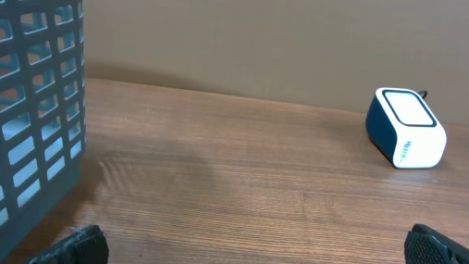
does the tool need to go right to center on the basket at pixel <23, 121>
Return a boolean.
false
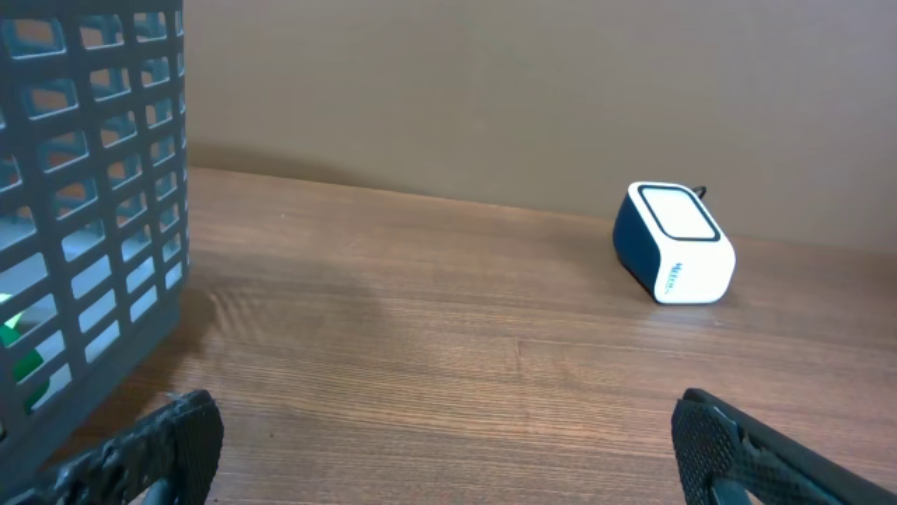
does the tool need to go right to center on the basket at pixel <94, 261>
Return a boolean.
false
